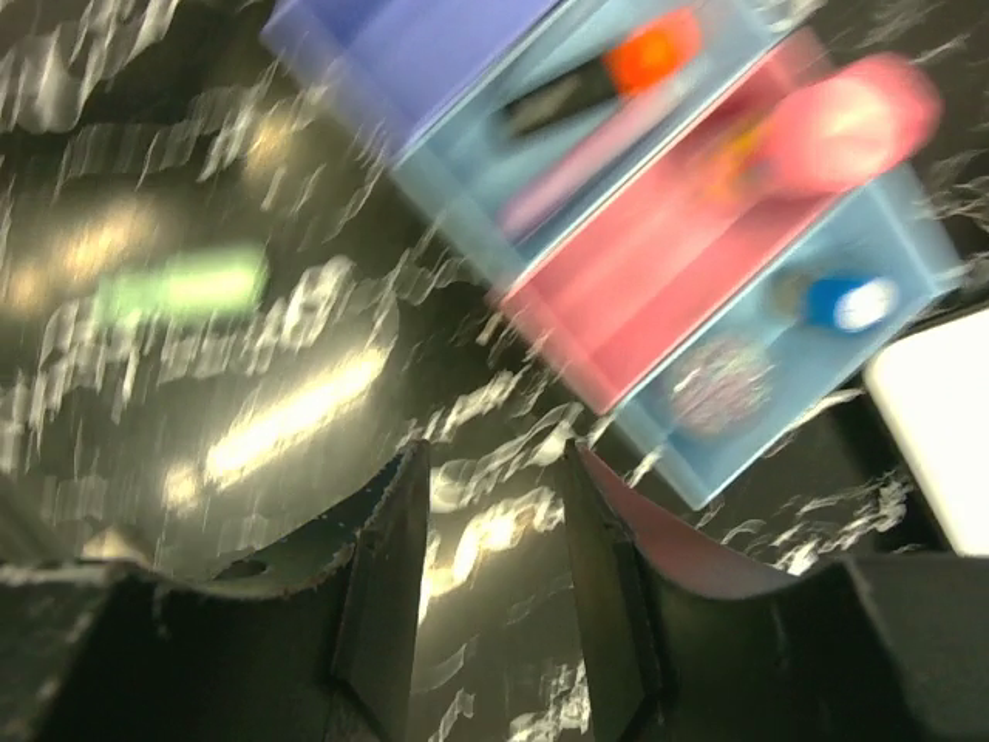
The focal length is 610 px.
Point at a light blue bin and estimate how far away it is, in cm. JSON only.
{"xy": [881, 232], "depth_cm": 30.8}
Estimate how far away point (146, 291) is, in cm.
31.4
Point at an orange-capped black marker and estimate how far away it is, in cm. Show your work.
Location: (665, 45)
Edges: (511, 133), (698, 27)
Size in pixels = sqrt((698 - 511)^2 + (133 - 27)^2) = 215 px
Actual size ≈ 10.8 cm
Distance = focal length * actual size / size in pixels = 610 * 10.8 / 215 = 30.6 cm
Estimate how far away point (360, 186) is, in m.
0.323
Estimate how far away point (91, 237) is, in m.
0.309
